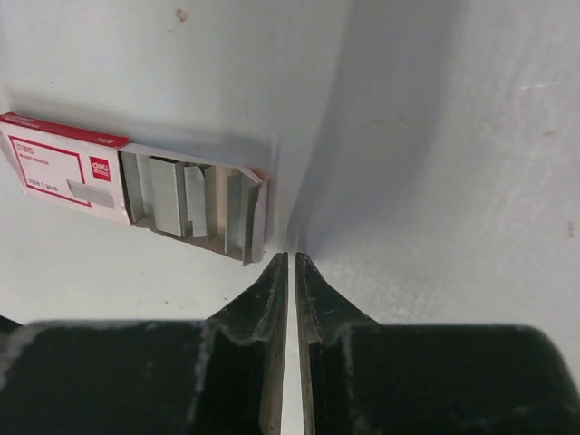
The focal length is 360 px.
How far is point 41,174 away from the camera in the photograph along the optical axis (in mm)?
163

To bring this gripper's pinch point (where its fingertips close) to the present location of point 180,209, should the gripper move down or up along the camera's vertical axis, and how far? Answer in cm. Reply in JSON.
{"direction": "up", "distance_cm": 2.1}

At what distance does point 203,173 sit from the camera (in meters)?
0.141

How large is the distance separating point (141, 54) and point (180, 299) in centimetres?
12.2

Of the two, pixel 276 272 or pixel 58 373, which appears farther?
pixel 276 272

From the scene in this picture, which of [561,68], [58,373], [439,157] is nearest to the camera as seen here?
[58,373]

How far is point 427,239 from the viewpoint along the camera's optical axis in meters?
0.127

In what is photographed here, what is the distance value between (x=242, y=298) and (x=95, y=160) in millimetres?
98

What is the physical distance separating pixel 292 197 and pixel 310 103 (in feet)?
0.119

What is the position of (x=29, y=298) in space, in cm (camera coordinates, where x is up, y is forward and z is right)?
(-5.7, 25.4, -19.2)

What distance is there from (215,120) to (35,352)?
4.40 inches

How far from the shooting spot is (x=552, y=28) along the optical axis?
8.8cm

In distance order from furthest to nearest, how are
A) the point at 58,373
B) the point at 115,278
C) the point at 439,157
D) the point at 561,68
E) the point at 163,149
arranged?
1. the point at 115,278
2. the point at 163,149
3. the point at 439,157
4. the point at 561,68
5. the point at 58,373

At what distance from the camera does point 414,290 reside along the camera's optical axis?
0.457ft

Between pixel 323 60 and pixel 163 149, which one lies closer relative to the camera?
pixel 323 60

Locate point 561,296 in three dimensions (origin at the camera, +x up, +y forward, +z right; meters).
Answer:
(-0.026, 0.120, 0.092)

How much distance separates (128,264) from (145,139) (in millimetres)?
79

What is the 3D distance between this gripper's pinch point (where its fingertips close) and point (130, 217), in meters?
0.075

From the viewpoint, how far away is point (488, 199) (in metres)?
0.113

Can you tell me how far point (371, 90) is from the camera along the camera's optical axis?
0.360 ft

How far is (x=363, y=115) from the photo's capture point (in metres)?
0.114

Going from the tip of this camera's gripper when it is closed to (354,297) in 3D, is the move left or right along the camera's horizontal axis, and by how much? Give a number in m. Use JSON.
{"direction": "right", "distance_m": 0.027}

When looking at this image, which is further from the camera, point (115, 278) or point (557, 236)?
point (115, 278)

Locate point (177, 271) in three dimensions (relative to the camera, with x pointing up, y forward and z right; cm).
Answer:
(-2.6, 18.2, -6.0)

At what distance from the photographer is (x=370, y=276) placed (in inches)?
5.65

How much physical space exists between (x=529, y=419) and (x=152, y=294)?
19.9 centimetres

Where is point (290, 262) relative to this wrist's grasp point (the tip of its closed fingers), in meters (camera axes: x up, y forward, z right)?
(-0.002, 0.004, 0.000)
